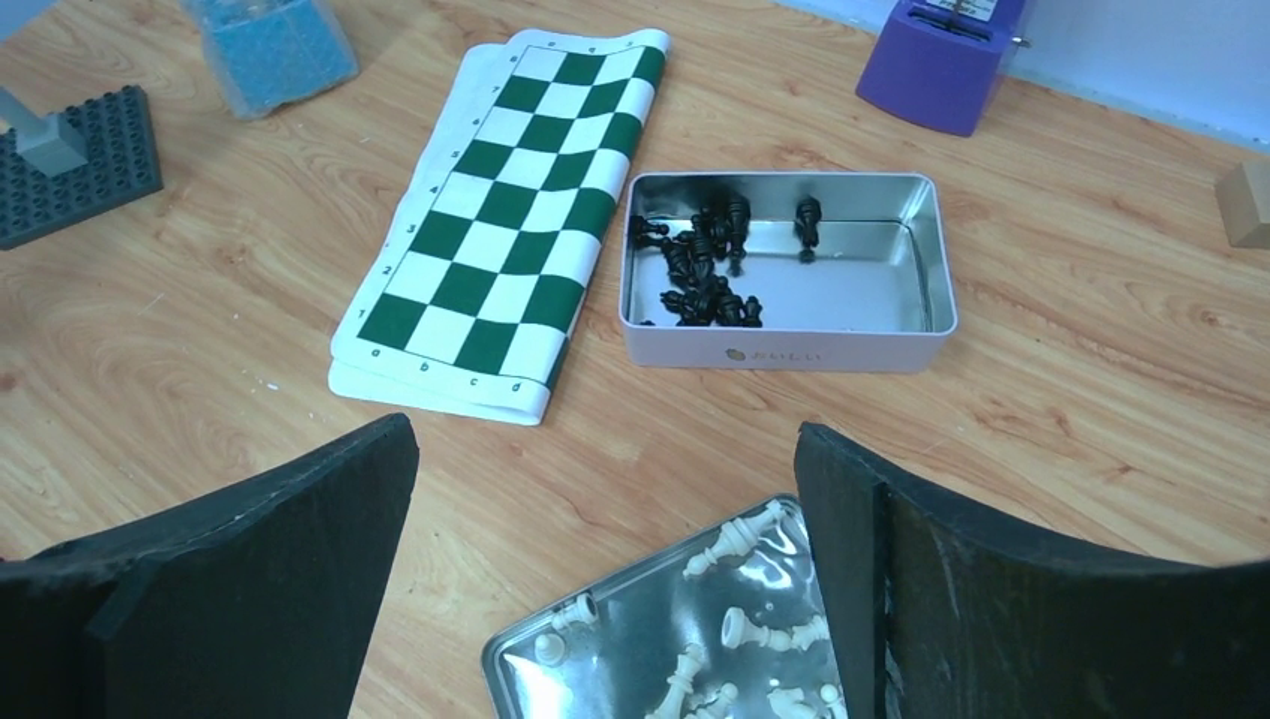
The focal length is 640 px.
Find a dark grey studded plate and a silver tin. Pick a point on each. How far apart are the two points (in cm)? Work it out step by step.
Dark grey studded plate: at (45, 202), depth ≈ 50.9 cm
Silver tin: at (857, 315), depth ≈ 41.6 cm
Offset across the image ≈ 62.2 cm
Depth offset = 50.9 − 41.6 = 9.3 cm
Straight-line distance = √(offset across the image² + depth offset²) = √(62.2² + 9.3²) = 62.9 cm
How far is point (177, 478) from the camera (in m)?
0.404
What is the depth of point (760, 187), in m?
0.425
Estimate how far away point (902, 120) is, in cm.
48.4
